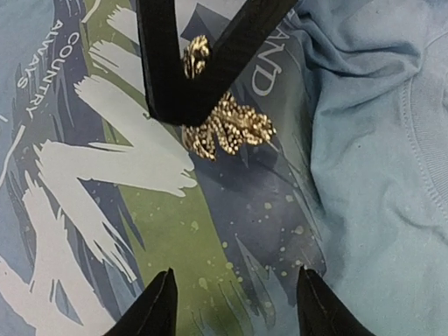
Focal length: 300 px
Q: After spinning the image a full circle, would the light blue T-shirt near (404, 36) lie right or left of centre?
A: right
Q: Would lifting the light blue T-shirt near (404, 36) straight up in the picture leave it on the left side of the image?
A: no
